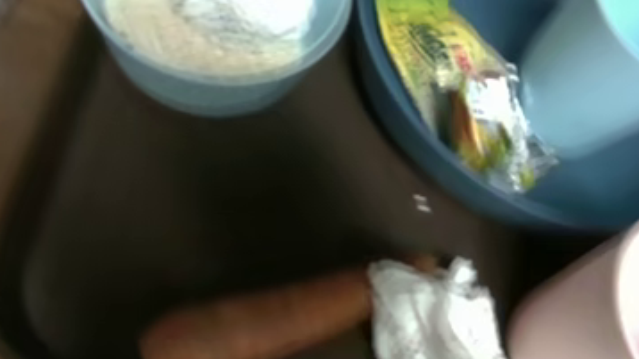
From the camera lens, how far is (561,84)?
269 millimetres

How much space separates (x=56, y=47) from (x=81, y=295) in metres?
0.12

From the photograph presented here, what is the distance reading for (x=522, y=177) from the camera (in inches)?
11.24

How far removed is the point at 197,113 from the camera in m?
0.27

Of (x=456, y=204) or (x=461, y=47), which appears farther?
(x=461, y=47)

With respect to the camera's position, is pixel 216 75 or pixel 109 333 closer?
pixel 109 333

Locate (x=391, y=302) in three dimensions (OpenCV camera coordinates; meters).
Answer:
(0.027, 0.047, 0.222)

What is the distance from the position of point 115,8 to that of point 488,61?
7.29 inches

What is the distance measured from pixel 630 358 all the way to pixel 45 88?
25.4 cm

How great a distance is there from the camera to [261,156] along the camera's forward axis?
0.886 feet

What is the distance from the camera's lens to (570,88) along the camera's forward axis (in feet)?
0.87

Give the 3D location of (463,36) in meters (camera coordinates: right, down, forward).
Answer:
(0.075, -0.074, 0.313)

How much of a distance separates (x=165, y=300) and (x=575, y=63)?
20.0 cm

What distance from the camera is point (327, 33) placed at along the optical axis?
260mm

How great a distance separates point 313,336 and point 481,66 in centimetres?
16.4

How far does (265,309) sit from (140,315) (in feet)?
0.17

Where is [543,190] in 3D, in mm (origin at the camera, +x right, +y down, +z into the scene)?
(113, 6, 302)

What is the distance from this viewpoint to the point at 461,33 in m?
0.32

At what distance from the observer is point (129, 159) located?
0.25 m

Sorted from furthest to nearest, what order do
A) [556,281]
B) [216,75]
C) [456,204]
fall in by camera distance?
[456,204], [216,75], [556,281]

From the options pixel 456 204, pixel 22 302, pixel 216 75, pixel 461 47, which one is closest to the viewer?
pixel 22 302

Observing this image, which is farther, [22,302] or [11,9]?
[11,9]

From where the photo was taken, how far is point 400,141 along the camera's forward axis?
270mm
